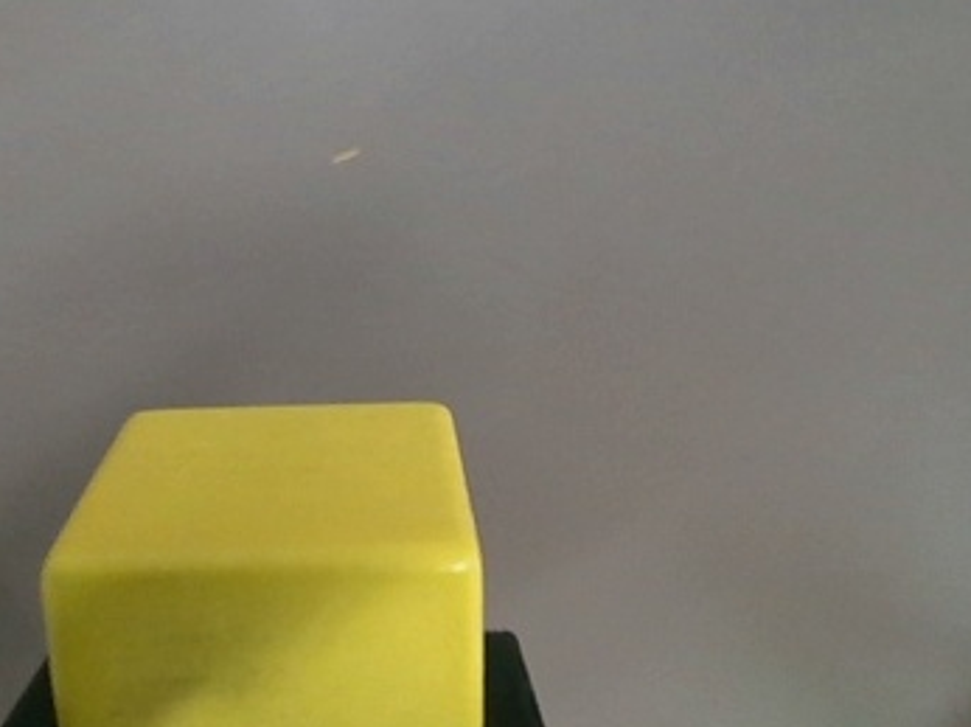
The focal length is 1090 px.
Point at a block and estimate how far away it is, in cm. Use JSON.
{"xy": [262, 652], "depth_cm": 12.4}
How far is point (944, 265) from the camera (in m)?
0.533
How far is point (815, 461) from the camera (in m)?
0.551
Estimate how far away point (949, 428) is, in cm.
55.3
